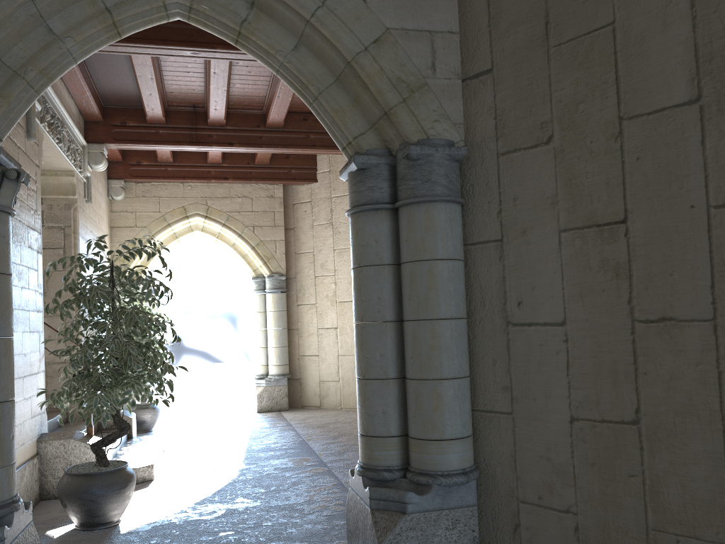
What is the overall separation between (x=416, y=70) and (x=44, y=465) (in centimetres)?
342

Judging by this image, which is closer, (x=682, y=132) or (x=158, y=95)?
(x=682, y=132)

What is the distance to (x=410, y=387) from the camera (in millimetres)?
2489

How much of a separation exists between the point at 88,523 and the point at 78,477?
257mm

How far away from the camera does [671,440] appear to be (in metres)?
2.00

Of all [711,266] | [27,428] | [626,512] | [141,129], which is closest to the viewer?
[711,266]

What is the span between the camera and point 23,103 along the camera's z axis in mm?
2336

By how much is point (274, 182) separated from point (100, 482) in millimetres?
5364

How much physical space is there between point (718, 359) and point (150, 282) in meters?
2.96

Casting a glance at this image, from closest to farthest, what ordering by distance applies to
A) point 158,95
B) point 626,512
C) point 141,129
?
point 626,512
point 158,95
point 141,129

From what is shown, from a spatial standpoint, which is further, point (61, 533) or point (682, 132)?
point (61, 533)

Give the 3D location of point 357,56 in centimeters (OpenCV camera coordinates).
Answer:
(-2, -95, 243)

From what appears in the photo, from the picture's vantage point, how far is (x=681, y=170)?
198 centimetres

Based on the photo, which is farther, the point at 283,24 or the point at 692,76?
the point at 283,24

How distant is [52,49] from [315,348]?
19.9 feet

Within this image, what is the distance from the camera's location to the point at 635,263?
6.83ft

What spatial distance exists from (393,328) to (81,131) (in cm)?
474

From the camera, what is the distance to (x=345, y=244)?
7941 mm

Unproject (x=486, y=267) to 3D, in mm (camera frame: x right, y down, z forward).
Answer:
(498, -136, 2530)

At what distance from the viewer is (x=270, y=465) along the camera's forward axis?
483cm

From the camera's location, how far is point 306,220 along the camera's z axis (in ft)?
27.1

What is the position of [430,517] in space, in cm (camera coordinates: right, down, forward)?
(26, 82, 238)

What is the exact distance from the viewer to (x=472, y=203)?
2.58 m
